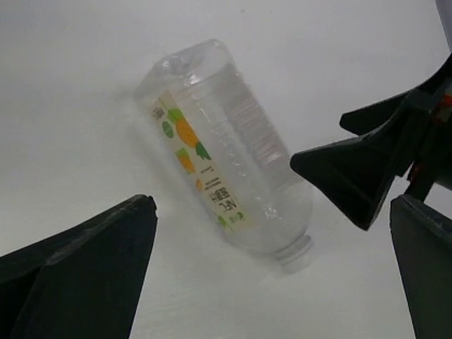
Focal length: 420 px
Please estimate how far the yellow-orange label lies ahead of the gripper tips along its pointing axis. I need it in inches.
6.1in.

Where does the yellow-orange label sit laterally compared with the fingertips? I need it in inches.
Left by 3.2in.

